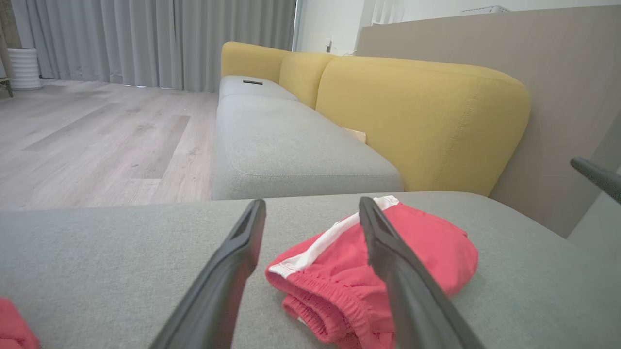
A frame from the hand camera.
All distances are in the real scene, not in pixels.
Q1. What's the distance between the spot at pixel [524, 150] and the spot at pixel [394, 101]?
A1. From the spot at pixel [524, 150] to the spot at pixel [394, 101] it is 451 mm.

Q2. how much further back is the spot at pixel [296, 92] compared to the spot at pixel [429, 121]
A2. The front-to-back separation from the spot at pixel [429, 121] back to the spot at pixel [296, 92] is 1241 mm.

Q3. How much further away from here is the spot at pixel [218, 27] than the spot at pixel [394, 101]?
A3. The depth of the spot at pixel [218, 27] minus the depth of the spot at pixel [394, 101] comes out to 2143 mm.

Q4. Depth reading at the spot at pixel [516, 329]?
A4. The camera depth at the spot at pixel [516, 329] is 248 mm.

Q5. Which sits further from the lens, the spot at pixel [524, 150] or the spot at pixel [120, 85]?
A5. Checking the spot at pixel [120, 85] against the spot at pixel [524, 150], the farther from the camera turns out to be the spot at pixel [120, 85].

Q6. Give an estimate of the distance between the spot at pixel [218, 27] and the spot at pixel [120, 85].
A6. The direct distance between the spot at pixel [218, 27] and the spot at pixel [120, 85] works out to 1435 mm.

